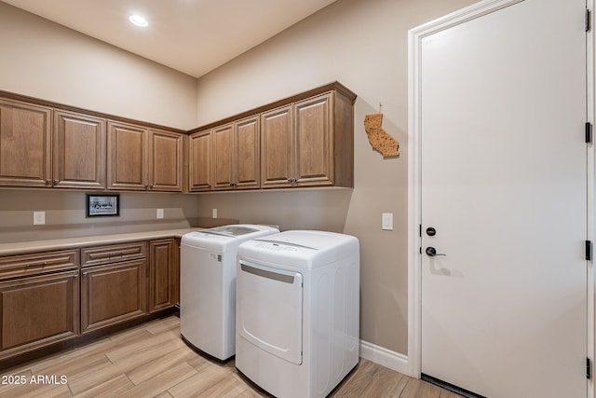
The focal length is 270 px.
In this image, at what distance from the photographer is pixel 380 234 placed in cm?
211

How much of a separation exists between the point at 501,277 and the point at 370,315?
37.5 inches

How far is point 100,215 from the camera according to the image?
2924mm

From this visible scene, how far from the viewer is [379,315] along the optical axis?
211 centimetres

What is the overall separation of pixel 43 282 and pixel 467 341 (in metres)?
3.21

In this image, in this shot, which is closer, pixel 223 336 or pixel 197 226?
pixel 223 336

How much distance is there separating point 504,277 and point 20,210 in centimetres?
388

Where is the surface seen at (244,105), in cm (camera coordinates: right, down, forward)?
(-63, -110, 318)

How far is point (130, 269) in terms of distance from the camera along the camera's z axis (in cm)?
271

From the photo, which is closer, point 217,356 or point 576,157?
point 576,157

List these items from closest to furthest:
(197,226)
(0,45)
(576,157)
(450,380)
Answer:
(576,157)
(450,380)
(0,45)
(197,226)

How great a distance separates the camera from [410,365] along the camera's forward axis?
6.39ft

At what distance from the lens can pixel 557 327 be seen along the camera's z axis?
58.5 inches

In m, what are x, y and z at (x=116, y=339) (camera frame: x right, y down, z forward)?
(-1.68, 1.30, 2.50)

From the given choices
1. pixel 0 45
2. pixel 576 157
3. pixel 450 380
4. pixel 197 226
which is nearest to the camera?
pixel 576 157

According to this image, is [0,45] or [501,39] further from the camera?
[0,45]

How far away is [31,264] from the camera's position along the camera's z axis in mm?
2127

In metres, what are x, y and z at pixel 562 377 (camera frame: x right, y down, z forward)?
(1.44, 0.97, 1.47)

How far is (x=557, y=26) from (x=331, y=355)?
2319mm

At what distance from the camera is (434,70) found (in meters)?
1.87

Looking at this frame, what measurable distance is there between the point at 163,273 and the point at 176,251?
0.87 feet

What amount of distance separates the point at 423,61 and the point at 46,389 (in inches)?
136

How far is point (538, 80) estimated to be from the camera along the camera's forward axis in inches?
60.2
